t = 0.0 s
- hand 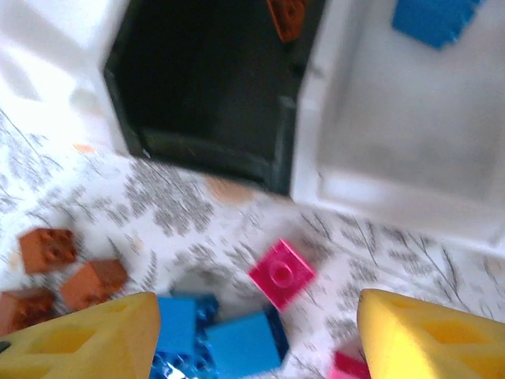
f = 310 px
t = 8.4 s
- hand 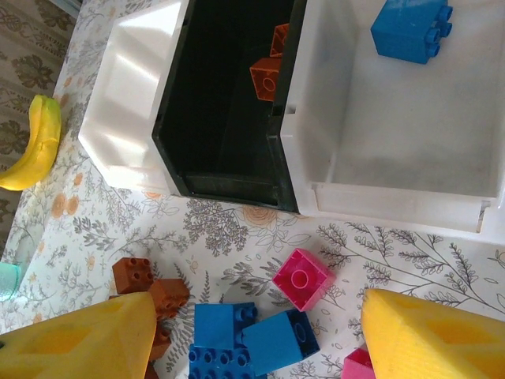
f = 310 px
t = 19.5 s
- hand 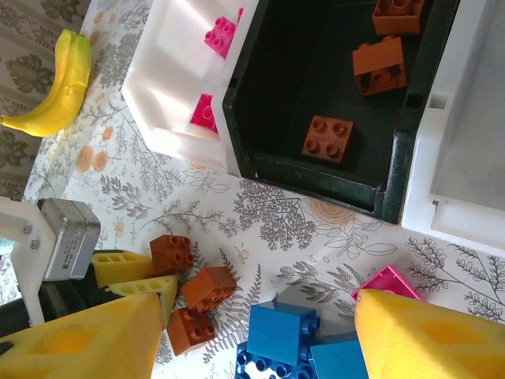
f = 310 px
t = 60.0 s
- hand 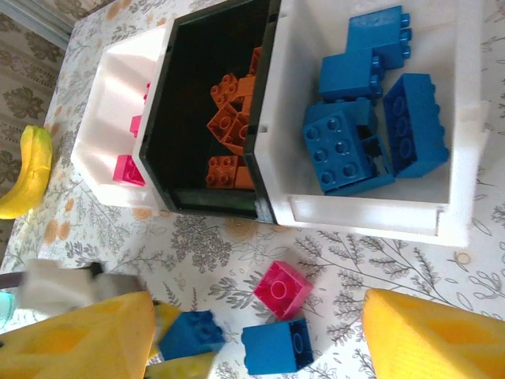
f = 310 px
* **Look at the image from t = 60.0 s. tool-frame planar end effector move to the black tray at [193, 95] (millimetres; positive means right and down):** [-61, -26]
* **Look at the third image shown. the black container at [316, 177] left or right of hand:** right
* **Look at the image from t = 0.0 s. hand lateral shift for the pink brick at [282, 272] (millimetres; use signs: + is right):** 16
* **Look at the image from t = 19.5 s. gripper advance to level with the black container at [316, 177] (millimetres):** 117
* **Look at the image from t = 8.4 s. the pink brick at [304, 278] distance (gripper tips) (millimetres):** 132
